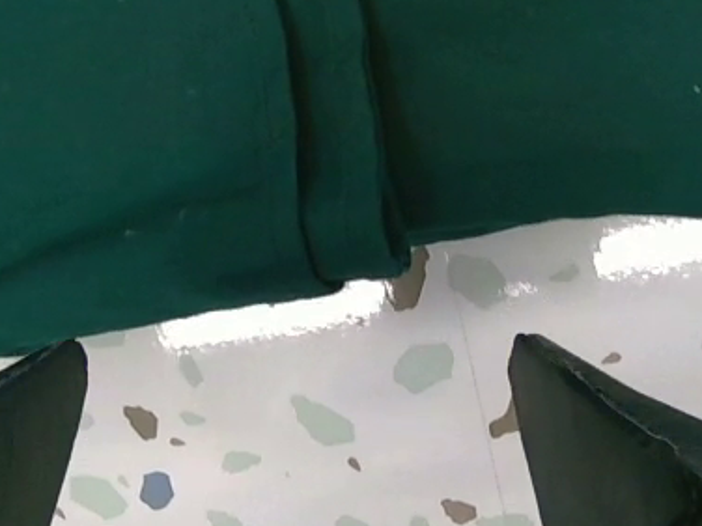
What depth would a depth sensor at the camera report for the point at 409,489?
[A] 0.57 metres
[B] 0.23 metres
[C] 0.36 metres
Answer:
B
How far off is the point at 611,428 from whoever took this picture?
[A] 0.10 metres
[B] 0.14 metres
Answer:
A
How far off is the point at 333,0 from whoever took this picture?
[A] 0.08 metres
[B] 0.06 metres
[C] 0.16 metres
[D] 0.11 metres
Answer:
C
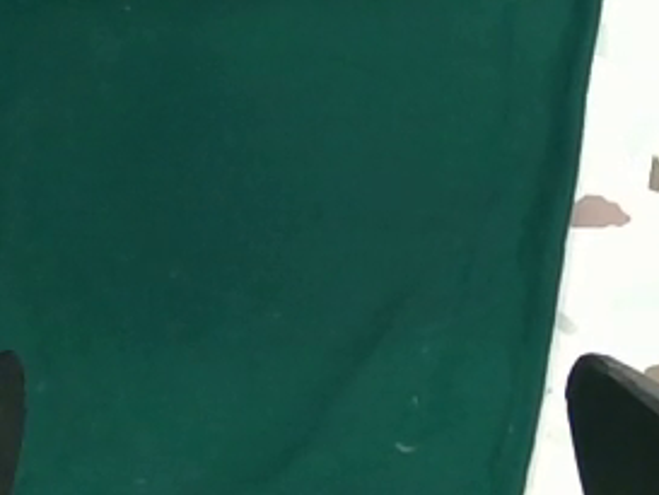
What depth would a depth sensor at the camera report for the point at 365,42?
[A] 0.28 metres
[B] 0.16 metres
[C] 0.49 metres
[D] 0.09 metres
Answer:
A
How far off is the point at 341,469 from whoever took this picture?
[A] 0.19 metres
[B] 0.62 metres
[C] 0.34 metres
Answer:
C
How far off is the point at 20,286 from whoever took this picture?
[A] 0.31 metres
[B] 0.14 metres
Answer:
A
